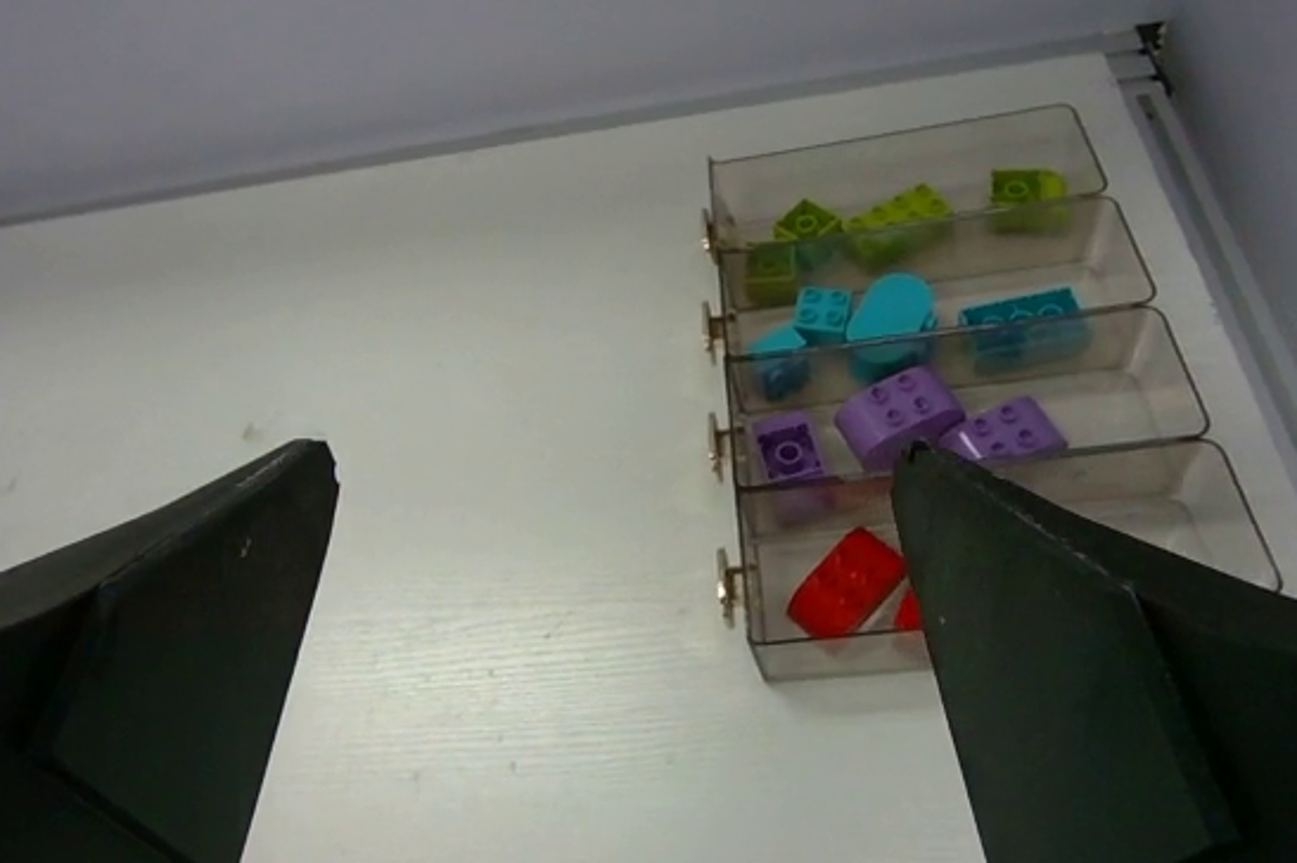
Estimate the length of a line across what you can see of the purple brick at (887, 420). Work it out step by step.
True span ≈ 5.8 cm
Opposite edges: (850, 443), (944, 387)
Span in the image = √((944 − 850)² + (443 − 387)²) = 109 px
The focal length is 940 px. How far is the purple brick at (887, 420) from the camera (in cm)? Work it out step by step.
Depth = focal length × true span / span in the image = 940 × 5.8 / 109 = 50.0 cm
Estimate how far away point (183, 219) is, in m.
0.81
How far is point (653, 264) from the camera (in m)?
0.65
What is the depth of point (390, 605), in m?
0.54
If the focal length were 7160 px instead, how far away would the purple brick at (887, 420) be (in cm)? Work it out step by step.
Depth = focal length × true span / span in the image = 7160 × 5.8 / 109 = 381.0 cm
